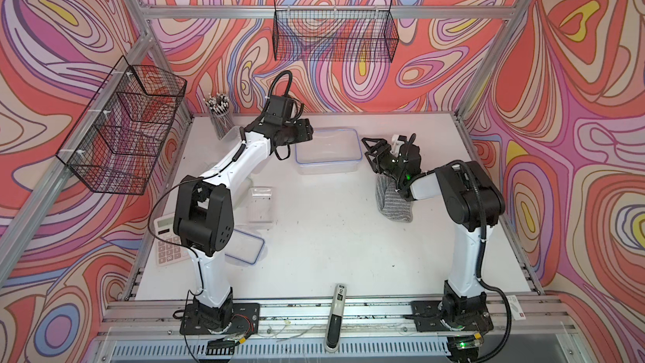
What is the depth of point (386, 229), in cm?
90.4
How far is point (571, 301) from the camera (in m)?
0.734
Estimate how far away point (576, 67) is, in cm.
71.5
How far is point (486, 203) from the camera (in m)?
0.559
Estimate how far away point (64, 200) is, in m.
0.647
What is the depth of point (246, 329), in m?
0.723
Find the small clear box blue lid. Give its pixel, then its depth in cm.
(259, 211), 94.9 cm
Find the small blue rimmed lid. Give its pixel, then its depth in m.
(244, 247), 0.872 m
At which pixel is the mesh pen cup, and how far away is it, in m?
(218, 104), 1.007 m
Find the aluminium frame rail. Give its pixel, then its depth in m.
(148, 12), 0.893 m
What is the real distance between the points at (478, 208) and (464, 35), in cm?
71.3
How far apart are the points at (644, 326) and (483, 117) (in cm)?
71.1
